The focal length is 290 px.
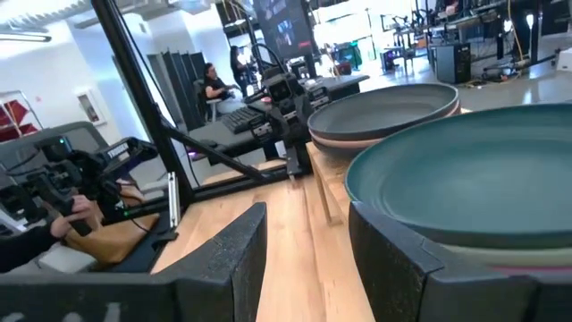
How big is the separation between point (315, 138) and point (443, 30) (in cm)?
545.1

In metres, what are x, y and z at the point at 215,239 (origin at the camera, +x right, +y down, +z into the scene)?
(-0.017, 0.019, 0.075)

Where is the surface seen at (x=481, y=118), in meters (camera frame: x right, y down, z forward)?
(0.187, -0.042, 0.273)

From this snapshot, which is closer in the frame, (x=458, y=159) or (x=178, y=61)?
(x=458, y=159)

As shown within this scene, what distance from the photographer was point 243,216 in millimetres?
92

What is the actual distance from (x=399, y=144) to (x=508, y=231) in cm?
16.5

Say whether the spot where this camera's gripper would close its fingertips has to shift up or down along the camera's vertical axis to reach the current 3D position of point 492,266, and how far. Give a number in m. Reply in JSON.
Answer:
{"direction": "down", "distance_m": 0.030}

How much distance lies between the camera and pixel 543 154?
0.223 m

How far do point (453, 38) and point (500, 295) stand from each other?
5635mm

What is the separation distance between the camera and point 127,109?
5261 mm

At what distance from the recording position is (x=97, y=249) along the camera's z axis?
111.3cm

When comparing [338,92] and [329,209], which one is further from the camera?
[338,92]

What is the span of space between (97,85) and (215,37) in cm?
216.5

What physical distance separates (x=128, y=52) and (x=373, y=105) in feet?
1.989

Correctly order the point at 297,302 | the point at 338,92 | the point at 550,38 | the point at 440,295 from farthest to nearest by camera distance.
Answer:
1. the point at 550,38
2. the point at 338,92
3. the point at 297,302
4. the point at 440,295

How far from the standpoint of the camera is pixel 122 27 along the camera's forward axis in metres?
0.699

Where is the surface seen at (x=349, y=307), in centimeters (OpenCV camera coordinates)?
(8.7, 18.9, 38.1)

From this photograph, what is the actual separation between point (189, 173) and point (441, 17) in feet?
17.409

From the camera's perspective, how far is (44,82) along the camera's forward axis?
4531mm

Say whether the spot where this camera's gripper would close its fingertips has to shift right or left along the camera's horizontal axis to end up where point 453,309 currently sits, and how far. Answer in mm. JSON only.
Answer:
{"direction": "right", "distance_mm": 20}

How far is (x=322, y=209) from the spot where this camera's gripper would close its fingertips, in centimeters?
52.2

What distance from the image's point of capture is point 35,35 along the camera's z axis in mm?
4367

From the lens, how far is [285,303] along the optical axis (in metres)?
0.414

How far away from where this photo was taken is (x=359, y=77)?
119.0 cm

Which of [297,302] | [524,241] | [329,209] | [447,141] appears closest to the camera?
[524,241]

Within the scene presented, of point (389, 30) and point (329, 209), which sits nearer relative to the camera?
point (329, 209)

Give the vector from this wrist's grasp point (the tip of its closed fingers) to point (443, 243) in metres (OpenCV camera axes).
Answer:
(0.070, 0.022, 0.036)
